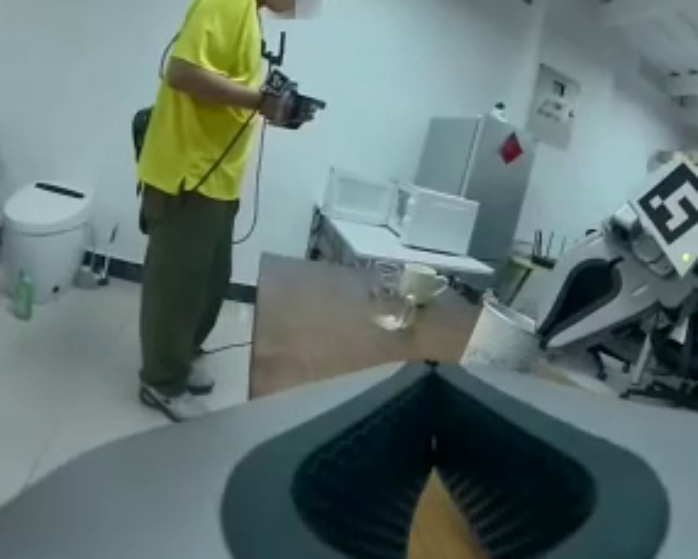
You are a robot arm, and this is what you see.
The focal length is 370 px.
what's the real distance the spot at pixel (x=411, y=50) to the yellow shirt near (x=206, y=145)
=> I get 1.80 m.
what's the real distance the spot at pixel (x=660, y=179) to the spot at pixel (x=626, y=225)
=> I get 0.05 m.
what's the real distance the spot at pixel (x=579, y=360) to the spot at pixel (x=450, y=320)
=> I get 2.26 m.
